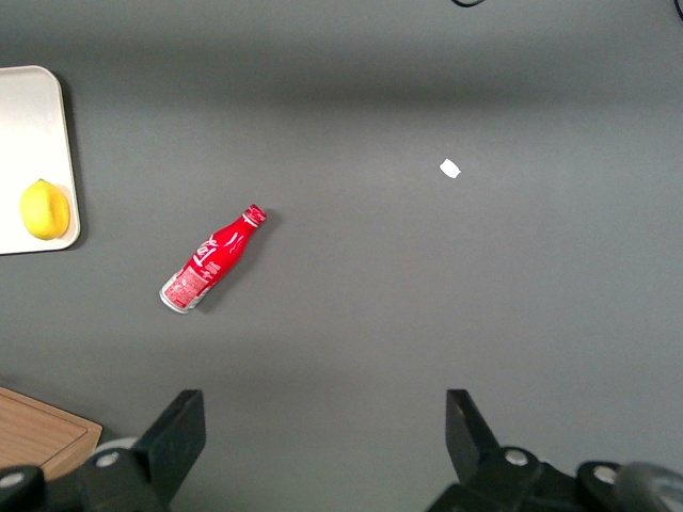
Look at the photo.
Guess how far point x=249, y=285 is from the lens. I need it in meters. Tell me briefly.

The distance between the lens and point x=249, y=285 is 0.593 meters.

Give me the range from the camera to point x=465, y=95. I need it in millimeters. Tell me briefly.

The range from the camera to point x=465, y=95 is 566 millimeters.

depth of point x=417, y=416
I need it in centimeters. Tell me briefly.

Point x=417, y=416 sits 62.1 centimeters from the camera.

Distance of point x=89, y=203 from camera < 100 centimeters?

Yes.

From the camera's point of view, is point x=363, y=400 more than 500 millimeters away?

Yes.

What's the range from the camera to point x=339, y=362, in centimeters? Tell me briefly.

From the lens, point x=339, y=362 is about 60.9 centimeters away.

